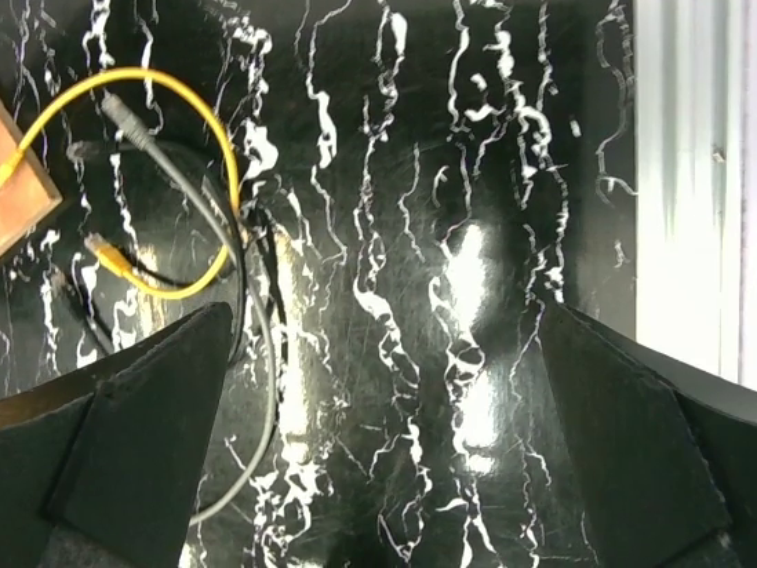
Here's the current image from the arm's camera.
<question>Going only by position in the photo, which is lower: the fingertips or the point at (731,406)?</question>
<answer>the point at (731,406)</answer>
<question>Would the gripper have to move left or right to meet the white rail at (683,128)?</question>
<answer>right</answer>
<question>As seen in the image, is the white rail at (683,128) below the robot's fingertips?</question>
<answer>no</answer>
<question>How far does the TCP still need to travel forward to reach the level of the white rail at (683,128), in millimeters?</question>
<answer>186</answer>
